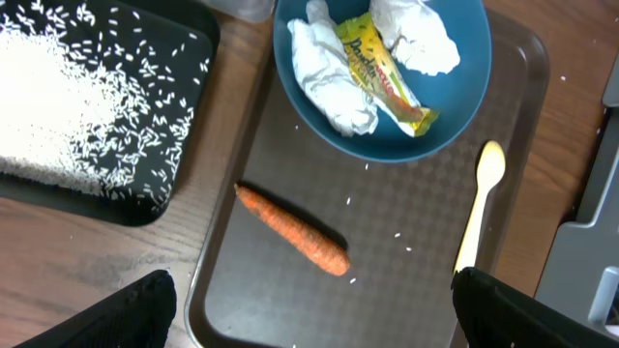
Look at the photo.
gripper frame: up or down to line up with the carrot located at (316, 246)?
Down

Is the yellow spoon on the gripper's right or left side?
right

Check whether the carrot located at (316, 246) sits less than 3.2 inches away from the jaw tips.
No

